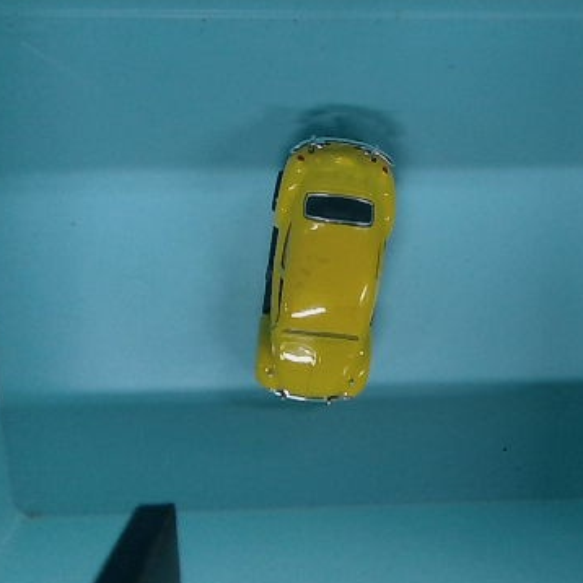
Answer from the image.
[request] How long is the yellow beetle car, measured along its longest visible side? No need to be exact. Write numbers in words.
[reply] one hundred seven millimetres
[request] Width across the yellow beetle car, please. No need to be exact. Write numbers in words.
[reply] forty-five millimetres
